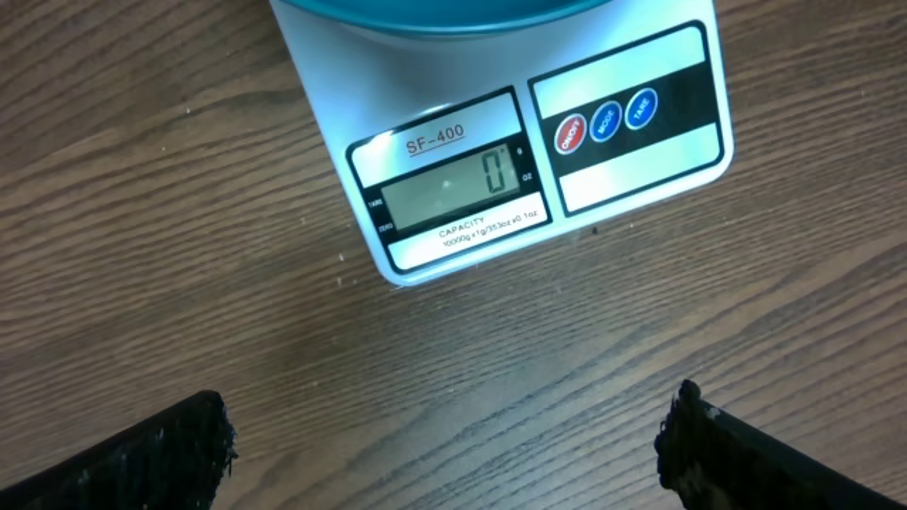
Q: What's the distance from the claw tips to the display seen at (x=471, y=182) (centimeters)? Leave out the unit.
A: 10.7
Q: Distance and direction, both horizontal and vertical, from the gripper's aim to the scale seen at (x=508, y=135) (centimeters)?
A: 2.1 to the right; 3.6 up
Q: Is the scale seen at (x=508, y=135) beyond where the jaws end up after a 20cm advance along their pointing direction? True or false?
A: False
